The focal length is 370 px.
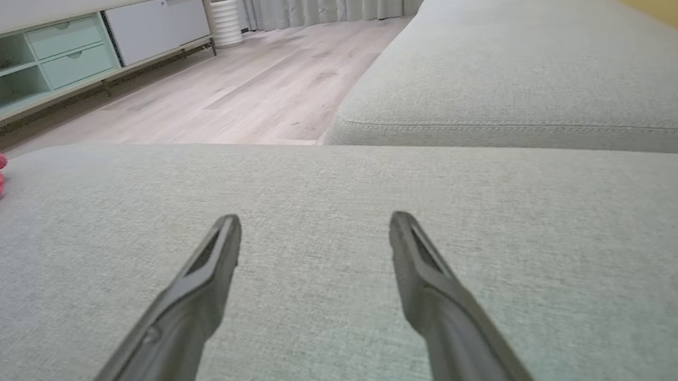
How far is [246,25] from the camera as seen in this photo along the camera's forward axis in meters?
3.723

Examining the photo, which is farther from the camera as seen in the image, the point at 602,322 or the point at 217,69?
the point at 217,69

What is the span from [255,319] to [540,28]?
0.710 metres

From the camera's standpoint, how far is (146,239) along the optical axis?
0.229 m

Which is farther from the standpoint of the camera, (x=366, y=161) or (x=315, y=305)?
(x=366, y=161)

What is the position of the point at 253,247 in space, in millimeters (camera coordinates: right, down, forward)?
(-50, 33, 210)

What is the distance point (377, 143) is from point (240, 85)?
1718mm

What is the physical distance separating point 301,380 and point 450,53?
0.578m

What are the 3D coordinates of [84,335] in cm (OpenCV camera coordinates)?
(-12.4, 7.1, 16.8)

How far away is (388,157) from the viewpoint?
1.034ft

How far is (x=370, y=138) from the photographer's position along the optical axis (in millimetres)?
489

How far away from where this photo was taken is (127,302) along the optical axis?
0.601ft

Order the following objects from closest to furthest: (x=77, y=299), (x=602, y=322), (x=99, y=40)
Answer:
(x=602, y=322)
(x=77, y=299)
(x=99, y=40)

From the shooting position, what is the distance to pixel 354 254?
197mm

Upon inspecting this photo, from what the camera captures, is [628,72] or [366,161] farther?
[628,72]

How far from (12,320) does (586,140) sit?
1.692ft

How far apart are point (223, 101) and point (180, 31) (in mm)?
1090

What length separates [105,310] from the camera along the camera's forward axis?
0.592ft

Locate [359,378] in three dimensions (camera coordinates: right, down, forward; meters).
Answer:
(0.008, 0.071, 0.138)

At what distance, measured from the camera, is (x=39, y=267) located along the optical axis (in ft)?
0.715

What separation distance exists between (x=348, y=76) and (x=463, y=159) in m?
1.692

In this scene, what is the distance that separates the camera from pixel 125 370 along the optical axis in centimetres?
5.9

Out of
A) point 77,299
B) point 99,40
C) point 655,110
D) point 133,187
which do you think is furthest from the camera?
point 99,40
